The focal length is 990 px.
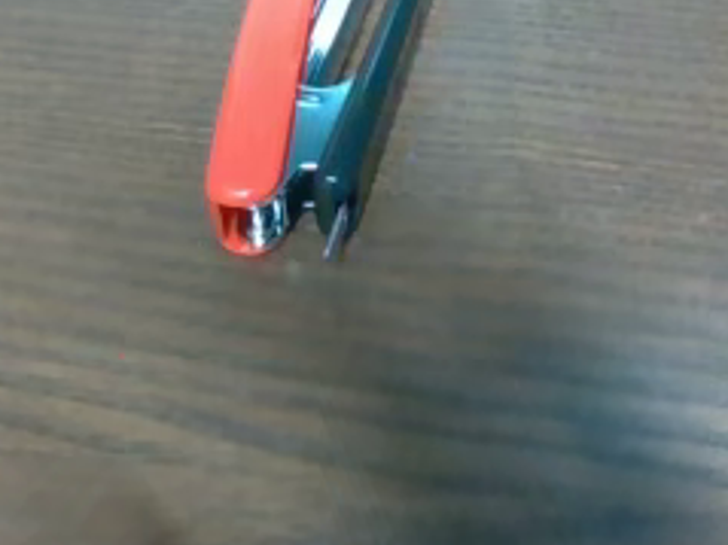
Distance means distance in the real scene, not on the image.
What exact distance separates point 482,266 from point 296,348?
0.139ft

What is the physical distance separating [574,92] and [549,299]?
0.055 m

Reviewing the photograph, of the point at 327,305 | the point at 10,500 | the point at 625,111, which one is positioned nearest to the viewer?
the point at 10,500

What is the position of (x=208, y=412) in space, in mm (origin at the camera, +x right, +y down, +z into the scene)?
(-30, 27, 191)

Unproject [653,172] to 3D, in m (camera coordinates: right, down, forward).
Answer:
(0.063, -0.022, 0.219)

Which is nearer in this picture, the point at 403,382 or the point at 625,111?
the point at 403,382

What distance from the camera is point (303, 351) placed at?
0.198 meters

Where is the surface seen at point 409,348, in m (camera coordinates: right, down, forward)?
(0.009, 0.015, 0.198)

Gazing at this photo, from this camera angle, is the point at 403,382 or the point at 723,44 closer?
the point at 403,382

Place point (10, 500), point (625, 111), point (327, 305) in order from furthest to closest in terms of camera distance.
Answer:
point (625, 111) → point (327, 305) → point (10, 500)

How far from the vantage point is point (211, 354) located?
0.198 meters

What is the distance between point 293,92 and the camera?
20.5 cm

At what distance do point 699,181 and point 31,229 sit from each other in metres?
0.145

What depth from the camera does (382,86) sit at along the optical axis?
220 millimetres

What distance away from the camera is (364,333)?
200 millimetres

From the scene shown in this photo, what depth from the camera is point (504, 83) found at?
232mm

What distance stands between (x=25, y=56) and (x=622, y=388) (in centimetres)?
15.9

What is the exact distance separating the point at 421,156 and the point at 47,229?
0.084 m

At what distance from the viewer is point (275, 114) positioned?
202mm

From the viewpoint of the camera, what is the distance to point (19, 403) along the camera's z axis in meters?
0.193

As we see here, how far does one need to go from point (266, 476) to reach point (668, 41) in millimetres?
140

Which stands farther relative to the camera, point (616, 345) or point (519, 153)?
point (519, 153)

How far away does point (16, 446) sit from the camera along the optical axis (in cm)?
18.8
